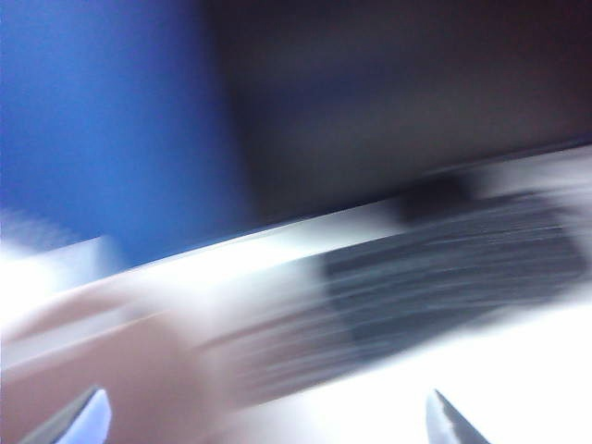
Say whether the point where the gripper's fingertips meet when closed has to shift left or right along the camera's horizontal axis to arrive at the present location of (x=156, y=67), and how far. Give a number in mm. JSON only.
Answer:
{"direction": "left", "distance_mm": 139}

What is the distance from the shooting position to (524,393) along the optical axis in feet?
1.351

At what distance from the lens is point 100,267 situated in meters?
0.591

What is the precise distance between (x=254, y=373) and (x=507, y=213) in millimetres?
354

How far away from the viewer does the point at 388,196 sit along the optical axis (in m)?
0.552

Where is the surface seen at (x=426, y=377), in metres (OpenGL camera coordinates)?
(0.126, -0.158, -0.431)

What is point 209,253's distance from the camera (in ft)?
1.876

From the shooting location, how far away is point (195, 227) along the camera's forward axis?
1.889 ft

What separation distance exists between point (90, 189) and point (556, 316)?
55.1 cm

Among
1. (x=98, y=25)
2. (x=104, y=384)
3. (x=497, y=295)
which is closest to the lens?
(x=104, y=384)

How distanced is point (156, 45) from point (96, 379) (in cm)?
30.8

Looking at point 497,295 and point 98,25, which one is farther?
point 497,295

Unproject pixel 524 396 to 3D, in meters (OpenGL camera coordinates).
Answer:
(0.214, -0.169, -0.410)

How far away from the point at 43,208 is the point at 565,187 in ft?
2.137

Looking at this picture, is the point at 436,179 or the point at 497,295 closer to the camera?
the point at 497,295

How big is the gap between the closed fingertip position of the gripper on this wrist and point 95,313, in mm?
186

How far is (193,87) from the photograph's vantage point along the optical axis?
1.451 ft

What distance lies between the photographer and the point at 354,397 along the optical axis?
42.4 centimetres

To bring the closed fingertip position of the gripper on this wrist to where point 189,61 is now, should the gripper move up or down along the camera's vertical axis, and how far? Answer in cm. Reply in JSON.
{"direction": "up", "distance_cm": 20.0}

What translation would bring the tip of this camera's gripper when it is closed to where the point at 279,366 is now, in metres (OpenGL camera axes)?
(-0.016, -0.114, -0.351)

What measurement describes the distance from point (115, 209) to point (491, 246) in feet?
1.514

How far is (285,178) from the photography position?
52.6 centimetres

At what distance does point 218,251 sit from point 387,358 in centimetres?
26.4

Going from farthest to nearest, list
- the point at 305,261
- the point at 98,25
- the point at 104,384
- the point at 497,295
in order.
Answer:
the point at 305,261 > the point at 497,295 > the point at 98,25 > the point at 104,384

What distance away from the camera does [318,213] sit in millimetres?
567

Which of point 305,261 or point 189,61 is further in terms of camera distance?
point 305,261

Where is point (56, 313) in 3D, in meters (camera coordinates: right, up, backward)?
(-0.136, -0.050, -0.233)
